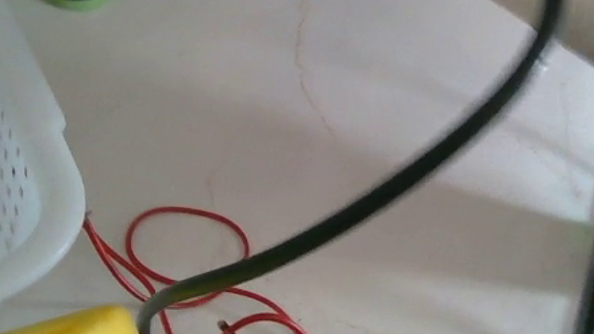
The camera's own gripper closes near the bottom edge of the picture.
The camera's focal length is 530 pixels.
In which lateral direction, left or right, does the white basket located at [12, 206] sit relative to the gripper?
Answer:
left
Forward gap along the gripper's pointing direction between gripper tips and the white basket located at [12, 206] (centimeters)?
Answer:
12.5
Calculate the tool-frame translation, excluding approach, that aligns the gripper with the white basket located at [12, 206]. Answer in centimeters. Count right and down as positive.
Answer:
[-16.1, 5.7]
